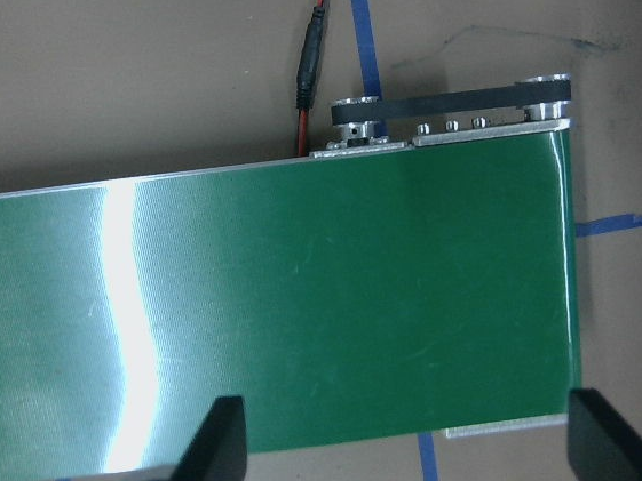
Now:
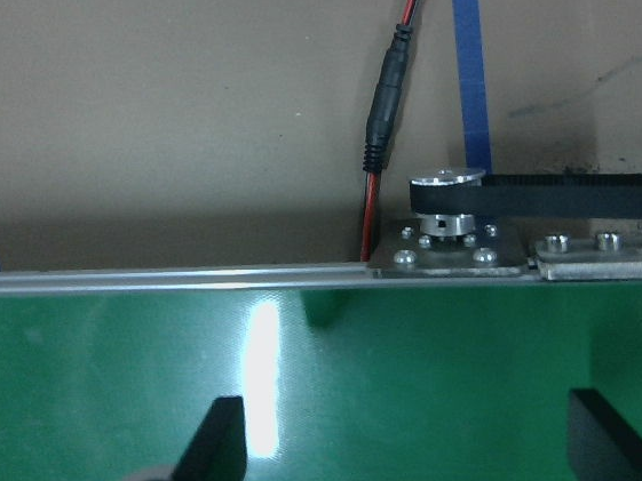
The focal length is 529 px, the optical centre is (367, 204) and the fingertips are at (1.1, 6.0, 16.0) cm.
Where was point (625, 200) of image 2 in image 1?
[460, 100]
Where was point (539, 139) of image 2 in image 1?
[412, 82]
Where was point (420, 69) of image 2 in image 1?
[330, 38]
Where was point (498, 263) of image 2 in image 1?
[390, 141]
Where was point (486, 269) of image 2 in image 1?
[383, 145]
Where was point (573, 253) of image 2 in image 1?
[432, 133]
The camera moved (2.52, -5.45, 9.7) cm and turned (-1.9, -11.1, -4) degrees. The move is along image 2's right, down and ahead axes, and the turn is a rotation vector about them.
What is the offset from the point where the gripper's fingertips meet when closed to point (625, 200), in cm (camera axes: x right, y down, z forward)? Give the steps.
Match in image 1: (460, 100)
Lens distortion: small
Without the rotation = (460, 100) rotated by (1.9, 11.1, 4) degrees = (580, 86)
Shift in y = 86 - 200 = -114 px
Pixels from centre = 86 - 204 = -118 px
Depth = (focal length * move down - pixels from centre * move ahead) / shift = (529 * (-5.45) - (-118) * 9.7) / (-114) = (-2883.05 - (-1144.6)) / (-114) = -1738.45 / (-114) = 15.2 cm
Right of the camera = (x - centre x) * depth / focal length = (625 - 367) * 15.2 / 529 = 7.4 cm
Down from the camera = (y - centre y) * depth / focal length = (200 - 204) * 15.2 / 529 = -0.1 cm
From the fingertips = (right, down, depth) - fingertips = (7.4, -0.1, 15.2) - (1.1, 6.0, 16.0) = (6.3, -6.1, -0.8) cm
Would closing now pinch that exact spot? no
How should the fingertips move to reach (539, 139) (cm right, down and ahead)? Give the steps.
Match in image 1: (412, 82)
Lens distortion: small
Without the rotation = (412, 82) rotated by (1.9, 11.1, 4) degrees = (529, 66)
Shift in y = 66 - 139 = -73 px
Pixels from centre = 66 - 204 = -138 px
Depth = (focal length * move down - pixels from centre * move ahead) / shift = (529 * (-5.45) - (-138) * 9.7) / (-73) = (-2883.05 - (-1338.6)) / (-73) = -1544.45 / (-73) = 21.2 cm
Right of the camera = (x - centre x) * depth / focal length = (539 - 367) * 21.2 / 529 = 6.9 cm
Down from the camera = (y - centre y) * depth / focal length = (139 - 204) * 21.2 / 529 = -2.6 cm
From the fingertips = (right, down, depth) - fingertips = (6.9, -2.6, 21.2) - (1.1, 6.0, 16.0) = (5.8, -8.6, 5.2) cm
Would closing now pinch that exact spot? no
